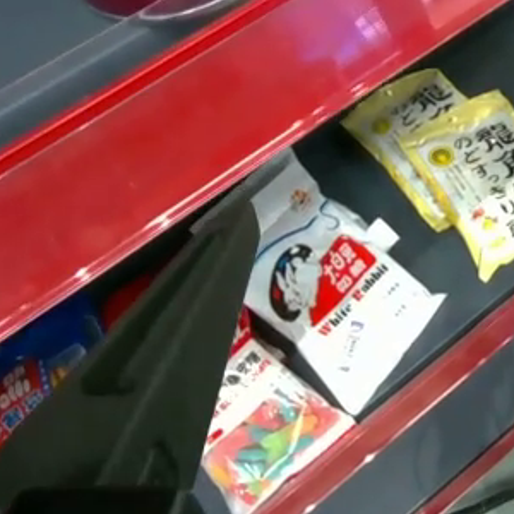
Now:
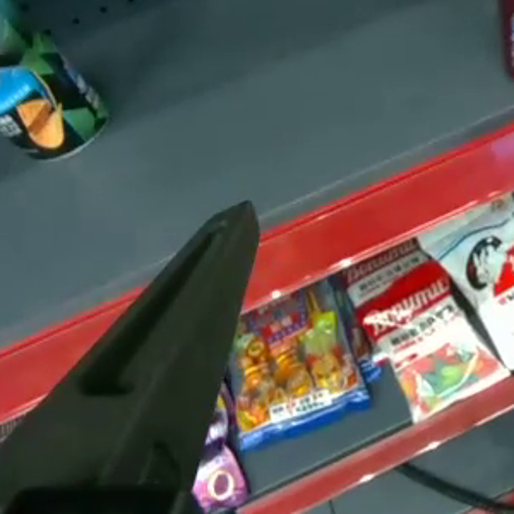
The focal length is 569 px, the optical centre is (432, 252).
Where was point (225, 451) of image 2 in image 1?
out of view
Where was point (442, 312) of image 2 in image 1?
[246, 365]
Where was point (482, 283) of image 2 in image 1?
[294, 311]
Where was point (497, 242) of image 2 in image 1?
[306, 251]
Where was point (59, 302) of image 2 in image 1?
out of view
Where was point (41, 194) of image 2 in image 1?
out of view
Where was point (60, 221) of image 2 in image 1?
out of view
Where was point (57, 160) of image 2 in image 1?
out of view
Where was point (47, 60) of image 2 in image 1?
out of view
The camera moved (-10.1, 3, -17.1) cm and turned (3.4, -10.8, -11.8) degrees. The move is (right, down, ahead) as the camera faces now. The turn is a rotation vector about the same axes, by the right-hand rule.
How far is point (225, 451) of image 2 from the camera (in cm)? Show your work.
In image 1: out of view, so can't triangulate
Estimated depth ≈ 68.6 cm
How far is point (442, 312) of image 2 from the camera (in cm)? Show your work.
In image 1: (246, 365)
Lens distortion: small
Corrected for the turn = (246, 365) rotated by (-3.4, 10.8, 11.8) degrees = (335, 366)
Shift in x = 335 - 442 = -107 px
Pixels from centre = 335 - 432 = -97 px
Depth = (focal length × move right - pixels from centre × move ahead) / shift = (569 × (-10.1) - (-97) × (-17.1)) / (-107) = (-5746.9 - 1658.7) / (-107) = -7405.6 / (-107) = 69.2 cm
